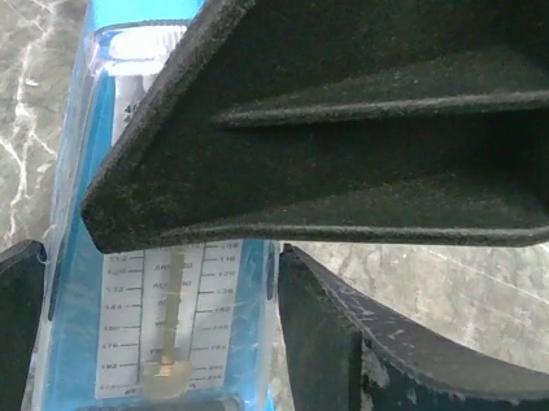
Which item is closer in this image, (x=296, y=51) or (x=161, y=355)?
(x=296, y=51)

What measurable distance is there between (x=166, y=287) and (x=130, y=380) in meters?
0.028

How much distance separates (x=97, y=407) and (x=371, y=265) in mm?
225

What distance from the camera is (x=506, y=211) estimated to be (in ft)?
0.299

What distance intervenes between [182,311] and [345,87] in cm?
7.1

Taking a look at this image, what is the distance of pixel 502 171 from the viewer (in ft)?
0.309

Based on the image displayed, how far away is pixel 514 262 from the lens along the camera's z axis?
1.198 feet

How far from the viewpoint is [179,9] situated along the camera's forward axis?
4.24 inches

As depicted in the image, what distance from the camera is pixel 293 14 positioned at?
77 mm

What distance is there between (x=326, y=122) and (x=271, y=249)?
5.4cm

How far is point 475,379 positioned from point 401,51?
44 millimetres

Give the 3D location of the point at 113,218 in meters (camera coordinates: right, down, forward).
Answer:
(-0.029, 0.002, 0.098)

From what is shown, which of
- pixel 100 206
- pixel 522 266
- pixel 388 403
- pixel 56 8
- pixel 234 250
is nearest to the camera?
pixel 388 403

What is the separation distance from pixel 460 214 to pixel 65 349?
91mm

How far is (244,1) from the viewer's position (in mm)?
76

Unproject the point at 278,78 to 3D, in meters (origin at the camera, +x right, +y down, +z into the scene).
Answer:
(0.000, -0.019, 0.084)

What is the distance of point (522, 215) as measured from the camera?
9.1 cm

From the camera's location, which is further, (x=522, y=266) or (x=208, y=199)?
(x=522, y=266)

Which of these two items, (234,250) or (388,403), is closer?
(388,403)

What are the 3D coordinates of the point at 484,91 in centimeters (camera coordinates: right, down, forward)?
(2.8, -1.6, 8.1)

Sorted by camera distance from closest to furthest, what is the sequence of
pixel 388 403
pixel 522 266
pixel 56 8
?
pixel 388 403 < pixel 522 266 < pixel 56 8

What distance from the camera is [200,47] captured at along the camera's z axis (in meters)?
0.080

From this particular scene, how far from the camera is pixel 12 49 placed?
394 mm
